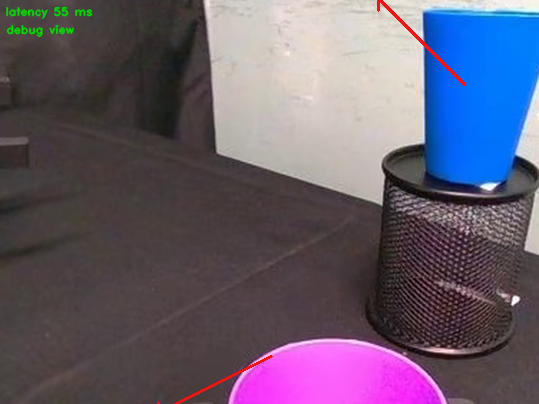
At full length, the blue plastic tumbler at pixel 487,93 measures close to 0.086 m.
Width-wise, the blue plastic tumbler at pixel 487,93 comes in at 0.051 m.
